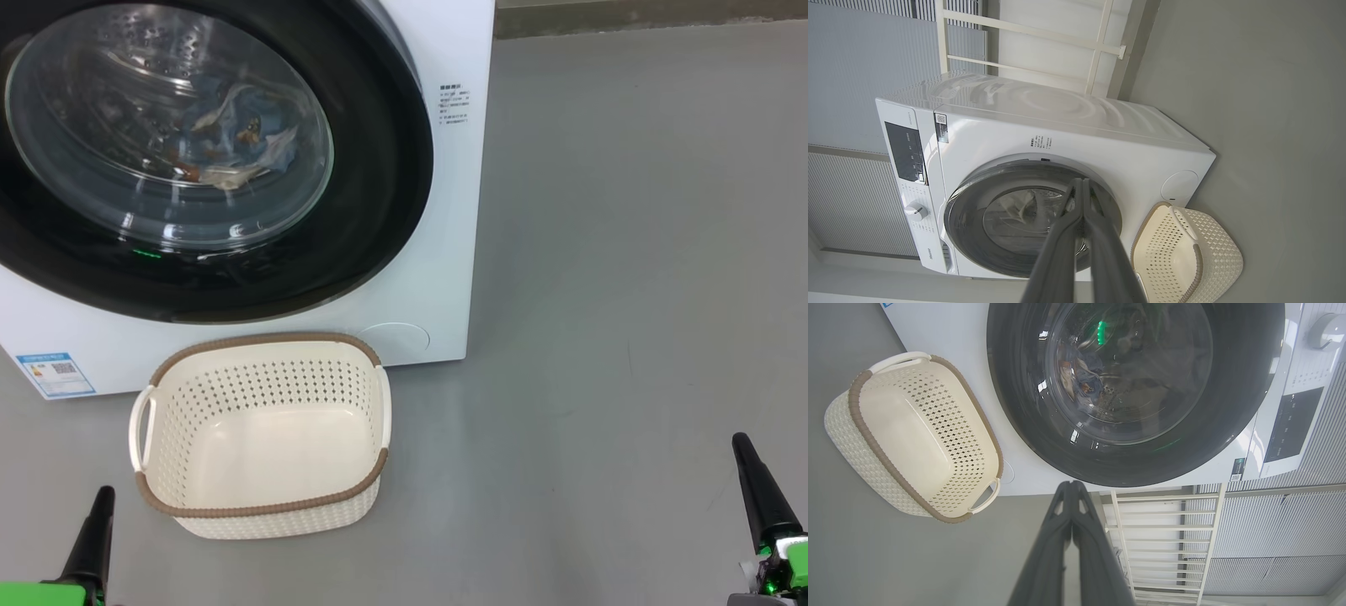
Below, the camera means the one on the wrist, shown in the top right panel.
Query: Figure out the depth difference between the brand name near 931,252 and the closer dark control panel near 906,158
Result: 14.8 centimetres
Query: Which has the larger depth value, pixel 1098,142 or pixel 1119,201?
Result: pixel 1119,201
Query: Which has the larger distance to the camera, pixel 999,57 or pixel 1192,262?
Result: pixel 999,57
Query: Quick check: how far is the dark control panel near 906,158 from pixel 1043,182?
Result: 31.6 centimetres
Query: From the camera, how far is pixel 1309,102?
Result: 35.2 centimetres
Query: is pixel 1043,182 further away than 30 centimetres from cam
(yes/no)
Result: yes
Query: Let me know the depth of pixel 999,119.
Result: 43.5 centimetres
